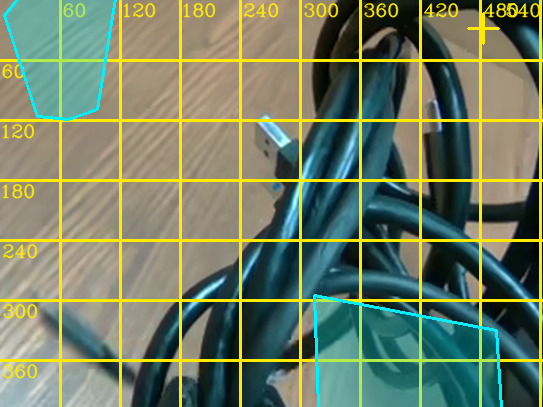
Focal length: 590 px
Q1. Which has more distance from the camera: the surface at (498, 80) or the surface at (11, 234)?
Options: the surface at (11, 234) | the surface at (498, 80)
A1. the surface at (498, 80)

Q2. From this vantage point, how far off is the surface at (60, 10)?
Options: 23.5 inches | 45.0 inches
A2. 23.5 inches

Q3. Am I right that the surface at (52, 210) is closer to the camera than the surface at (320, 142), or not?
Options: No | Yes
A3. No

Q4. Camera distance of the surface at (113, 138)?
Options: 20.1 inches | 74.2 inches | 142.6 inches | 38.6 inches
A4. 20.1 inches

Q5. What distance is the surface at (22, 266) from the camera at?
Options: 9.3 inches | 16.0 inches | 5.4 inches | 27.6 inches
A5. 16.0 inches

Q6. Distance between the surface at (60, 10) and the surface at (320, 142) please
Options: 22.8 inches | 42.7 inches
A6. 22.8 inches

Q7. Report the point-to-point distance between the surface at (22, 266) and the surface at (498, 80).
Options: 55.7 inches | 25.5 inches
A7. 25.5 inches

